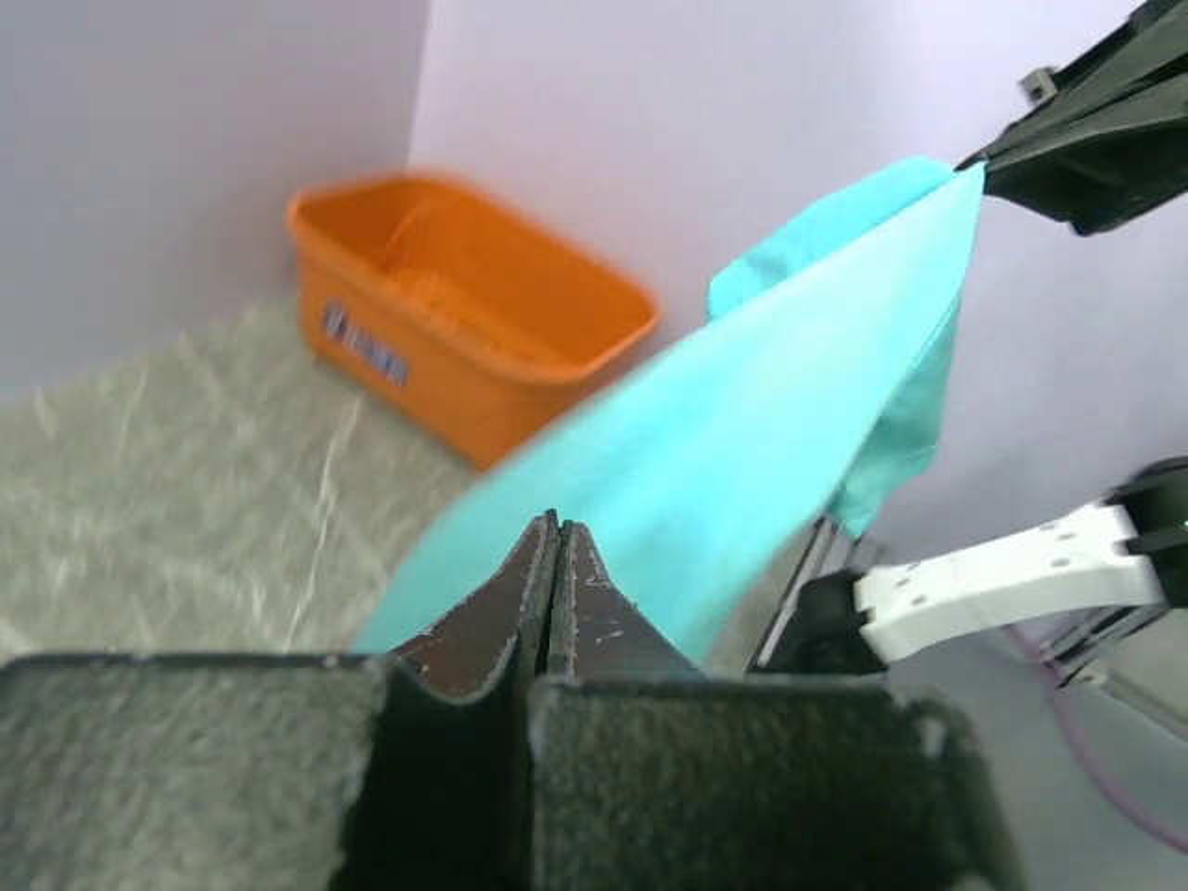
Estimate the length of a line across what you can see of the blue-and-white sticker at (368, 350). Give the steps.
True span ≈ 11.8 cm
Edge pixels: (324, 311), (405, 382)
Span in pixels = √((405 − 324)² + (382 − 311)²) = 108 px
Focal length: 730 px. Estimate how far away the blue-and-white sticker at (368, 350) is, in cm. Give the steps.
Distance from the camera = focal length × true span / span in pixels = 730 × 11.8 / 108 = 79.8 cm
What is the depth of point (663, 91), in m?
0.777
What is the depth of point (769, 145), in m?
0.751
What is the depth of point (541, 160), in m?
0.883
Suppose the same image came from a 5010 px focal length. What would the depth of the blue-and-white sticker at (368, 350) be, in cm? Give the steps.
Distance from the camera = focal length × true span / span in pixels = 5010 × 11.8 / 108 = 547.4 cm
